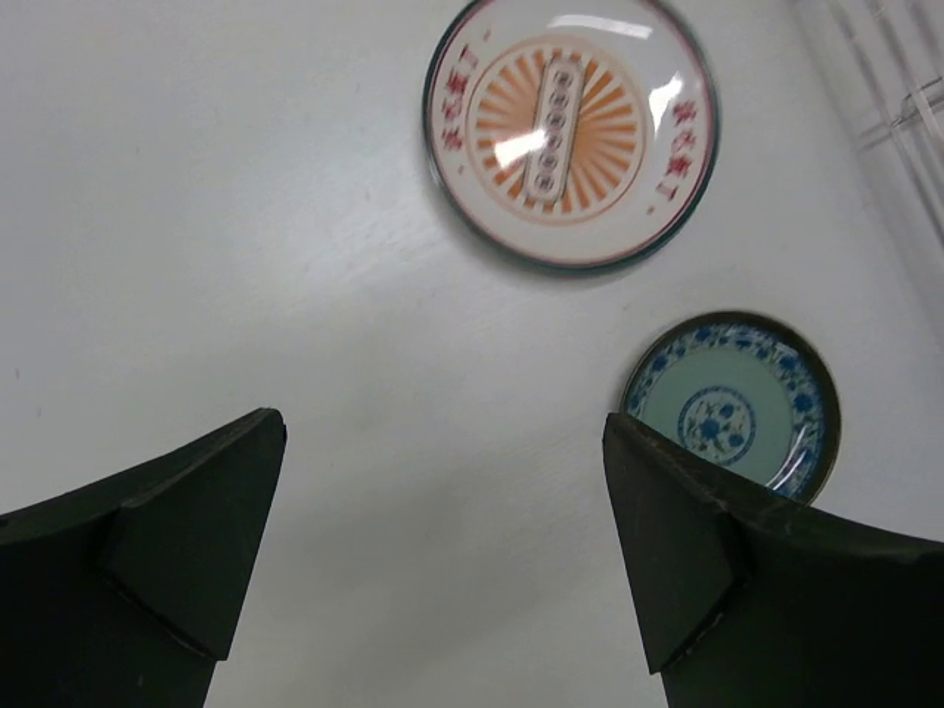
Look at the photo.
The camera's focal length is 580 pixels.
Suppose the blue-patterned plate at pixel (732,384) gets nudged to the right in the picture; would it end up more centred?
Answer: no
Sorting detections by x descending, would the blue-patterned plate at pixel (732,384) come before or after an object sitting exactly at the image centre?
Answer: before
